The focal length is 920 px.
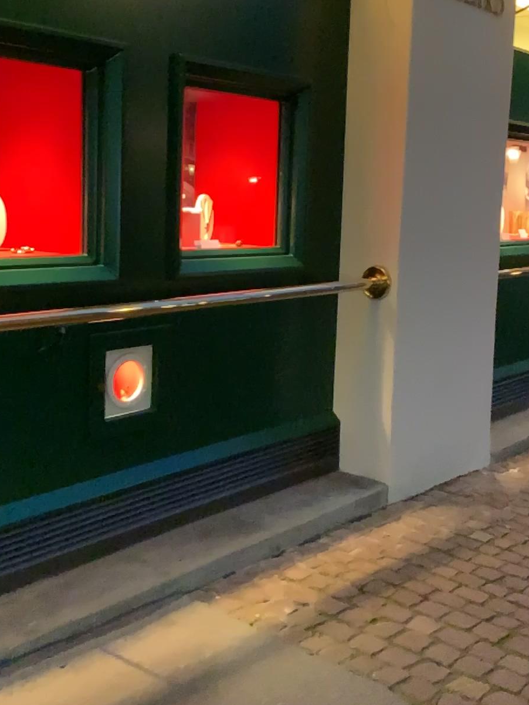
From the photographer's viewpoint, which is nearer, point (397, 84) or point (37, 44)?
point (37, 44)

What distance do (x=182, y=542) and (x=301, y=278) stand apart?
1251 mm

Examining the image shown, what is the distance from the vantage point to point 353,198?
4.12m

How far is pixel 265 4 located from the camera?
11.7 ft

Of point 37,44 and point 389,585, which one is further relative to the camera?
point 389,585

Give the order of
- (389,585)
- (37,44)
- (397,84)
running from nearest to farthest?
1. (37,44)
2. (389,585)
3. (397,84)

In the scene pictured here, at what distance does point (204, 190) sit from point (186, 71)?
0.82 m

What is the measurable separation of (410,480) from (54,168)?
7.02 feet

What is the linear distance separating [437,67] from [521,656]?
8.41ft

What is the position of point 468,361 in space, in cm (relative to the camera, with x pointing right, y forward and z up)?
(103, 467, -4)

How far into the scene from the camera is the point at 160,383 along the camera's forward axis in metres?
3.41

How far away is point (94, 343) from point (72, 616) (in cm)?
88

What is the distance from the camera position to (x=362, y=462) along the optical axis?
4.24 m

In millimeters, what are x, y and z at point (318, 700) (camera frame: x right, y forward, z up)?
(145, 2515, -922)

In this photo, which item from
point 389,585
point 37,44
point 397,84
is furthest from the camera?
point 397,84

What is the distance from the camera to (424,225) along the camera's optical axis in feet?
13.6

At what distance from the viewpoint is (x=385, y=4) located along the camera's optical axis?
384 cm

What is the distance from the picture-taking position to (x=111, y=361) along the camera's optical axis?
320cm

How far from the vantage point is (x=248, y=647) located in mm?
2765

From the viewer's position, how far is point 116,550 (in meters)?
3.23

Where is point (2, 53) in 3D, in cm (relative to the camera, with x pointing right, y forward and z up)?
(-78, 271, 89)

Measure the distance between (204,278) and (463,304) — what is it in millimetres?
1580
